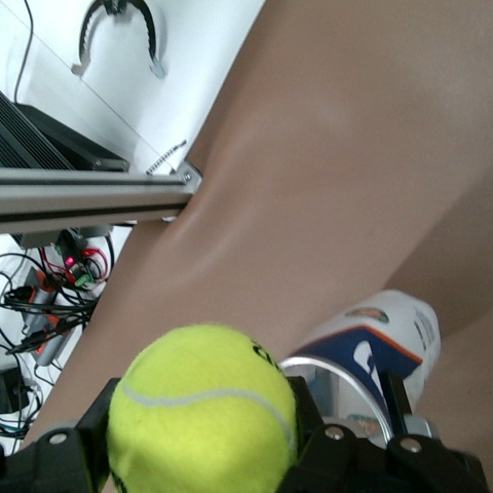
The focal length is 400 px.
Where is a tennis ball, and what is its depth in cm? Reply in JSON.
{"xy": [202, 413], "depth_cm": 11.0}
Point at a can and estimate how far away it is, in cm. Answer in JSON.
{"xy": [387, 333], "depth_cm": 23.5}
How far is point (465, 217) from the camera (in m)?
0.34
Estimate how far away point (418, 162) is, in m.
0.35
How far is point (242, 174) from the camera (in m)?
0.45
